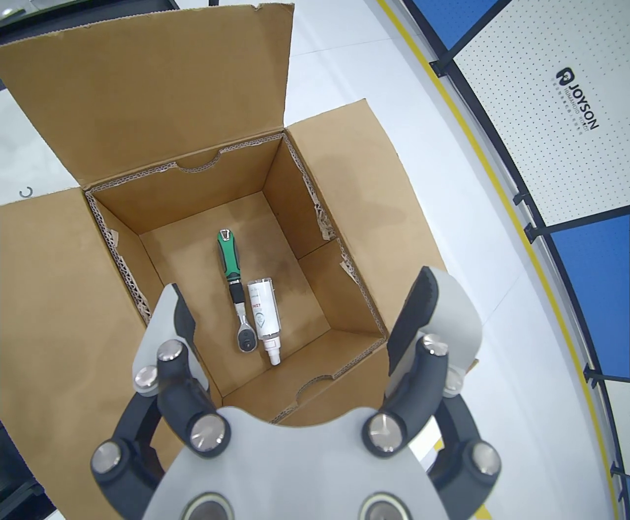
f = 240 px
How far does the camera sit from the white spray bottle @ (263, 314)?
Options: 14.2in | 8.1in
14.2in
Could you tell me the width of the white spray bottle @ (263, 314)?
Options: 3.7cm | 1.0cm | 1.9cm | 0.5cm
3.7cm
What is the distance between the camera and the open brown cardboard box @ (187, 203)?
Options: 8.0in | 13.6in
13.6in
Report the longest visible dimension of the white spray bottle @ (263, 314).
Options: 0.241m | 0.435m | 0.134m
0.134m
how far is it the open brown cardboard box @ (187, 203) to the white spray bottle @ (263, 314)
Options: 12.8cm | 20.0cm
20.0cm
